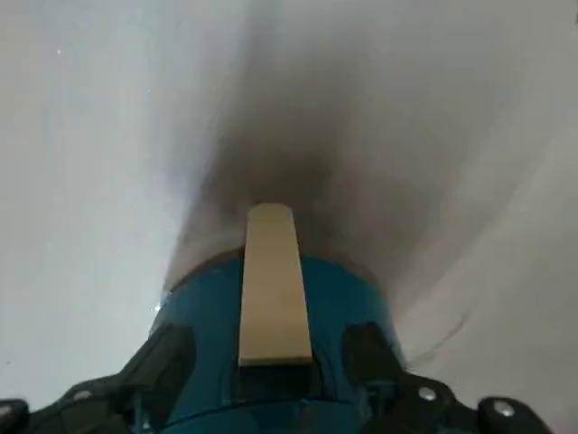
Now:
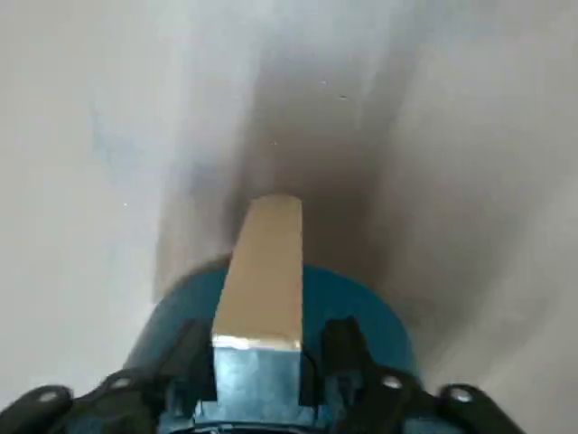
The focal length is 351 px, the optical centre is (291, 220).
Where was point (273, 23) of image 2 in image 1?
out of view
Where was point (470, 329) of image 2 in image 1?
[440, 214]
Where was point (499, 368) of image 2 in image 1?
[464, 257]
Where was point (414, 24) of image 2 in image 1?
out of view
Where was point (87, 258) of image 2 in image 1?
[18, 125]
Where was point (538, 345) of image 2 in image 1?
[502, 232]
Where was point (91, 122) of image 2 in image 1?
out of view
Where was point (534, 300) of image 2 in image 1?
[502, 180]
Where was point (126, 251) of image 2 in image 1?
[67, 116]
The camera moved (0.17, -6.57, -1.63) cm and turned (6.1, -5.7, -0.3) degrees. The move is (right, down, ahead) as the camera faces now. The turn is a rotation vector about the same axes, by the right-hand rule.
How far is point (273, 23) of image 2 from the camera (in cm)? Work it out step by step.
In image 1: out of view, so can't triangulate
Depth by eye ~ 18.7 cm
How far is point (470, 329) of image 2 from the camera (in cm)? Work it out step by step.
In image 1: (440, 214)
Lens distortion: small
Corrected for the turn = (440, 214) rotated by (-6.1, 5.7, 0.3) degrees = (484, 253)
Parallax in y = 253 - 329 = -76 px
Pixels from centre = 253 - 220 = 33 px
Depth = (focal length * move down - pixels from centre * move ahead) / parallax = (351 * (-6.57) - 33 * (-1.63)) / (-76) = (-2306.07 - (-53.79)) / (-76) = -2252.28 / (-76) = 29.6 cm
